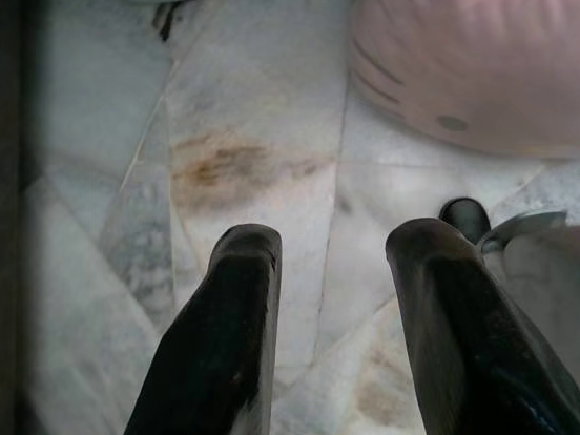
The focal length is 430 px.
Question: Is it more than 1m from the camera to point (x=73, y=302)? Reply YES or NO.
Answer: NO

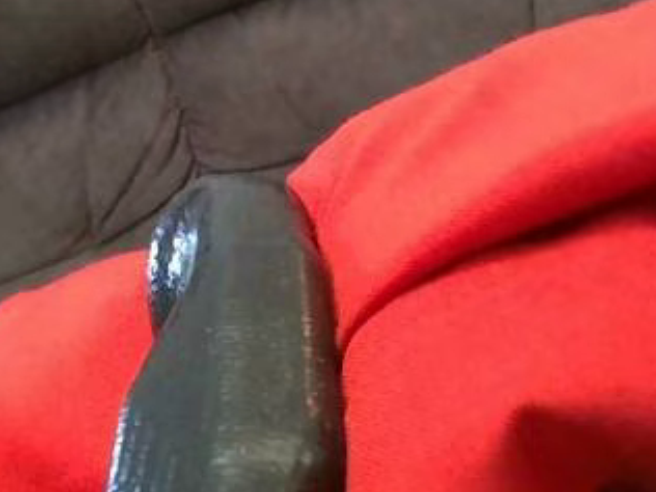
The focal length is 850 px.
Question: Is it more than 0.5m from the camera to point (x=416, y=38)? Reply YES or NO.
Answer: YES

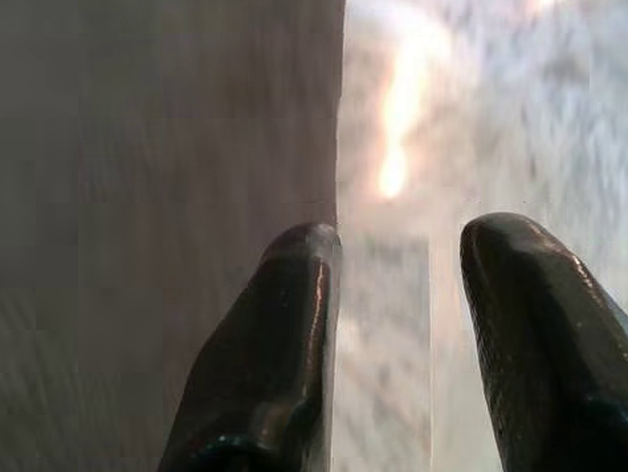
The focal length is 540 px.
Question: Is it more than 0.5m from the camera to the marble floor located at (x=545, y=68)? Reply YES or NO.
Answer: YES

